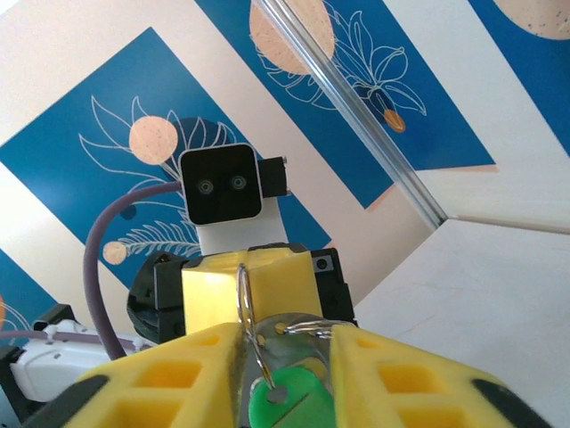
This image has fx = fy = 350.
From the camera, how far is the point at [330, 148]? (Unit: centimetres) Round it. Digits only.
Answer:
82
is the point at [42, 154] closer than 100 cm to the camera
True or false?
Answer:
true
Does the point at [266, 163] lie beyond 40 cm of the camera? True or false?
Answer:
false
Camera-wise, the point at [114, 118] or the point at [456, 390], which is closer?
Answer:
point at [456, 390]
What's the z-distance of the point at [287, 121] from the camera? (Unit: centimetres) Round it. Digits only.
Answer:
80
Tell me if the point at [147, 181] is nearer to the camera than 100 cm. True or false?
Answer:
true
